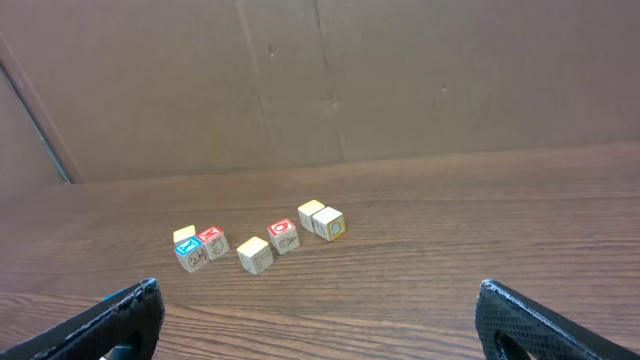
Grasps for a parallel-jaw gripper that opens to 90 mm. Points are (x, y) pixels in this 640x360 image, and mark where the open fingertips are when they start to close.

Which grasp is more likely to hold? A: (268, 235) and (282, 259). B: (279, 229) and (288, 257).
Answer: B

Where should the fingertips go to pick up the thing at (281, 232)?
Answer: [[266, 247], [305, 237]]

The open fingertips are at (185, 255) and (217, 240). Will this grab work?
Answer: No

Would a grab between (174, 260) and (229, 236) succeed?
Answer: Yes

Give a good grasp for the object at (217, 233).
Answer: [[173, 260], [228, 235]]

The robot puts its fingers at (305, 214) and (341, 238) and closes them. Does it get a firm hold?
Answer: Yes

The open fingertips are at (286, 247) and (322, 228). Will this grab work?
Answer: No

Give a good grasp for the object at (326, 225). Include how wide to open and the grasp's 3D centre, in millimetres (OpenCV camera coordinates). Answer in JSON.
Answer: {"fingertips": [[309, 242], [346, 216]], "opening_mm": 70, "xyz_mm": [16, 68, 441]}

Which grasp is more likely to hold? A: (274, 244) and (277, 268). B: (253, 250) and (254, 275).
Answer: B

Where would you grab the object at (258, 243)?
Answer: [[227, 268], [289, 255]]

